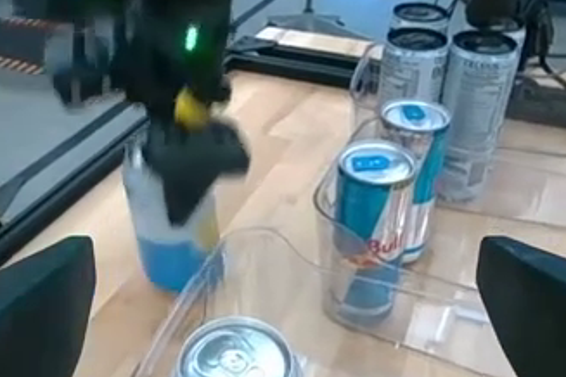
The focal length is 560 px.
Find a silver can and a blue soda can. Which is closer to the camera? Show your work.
Silver can: at (416, 49), depth ≈ 49.0 cm
Blue soda can: at (378, 165), depth ≈ 37.7 cm
Comparison: 37.7 < 49.0
Answer: blue soda can
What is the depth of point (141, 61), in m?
0.33
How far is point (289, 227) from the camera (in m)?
0.54
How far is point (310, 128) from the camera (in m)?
0.69
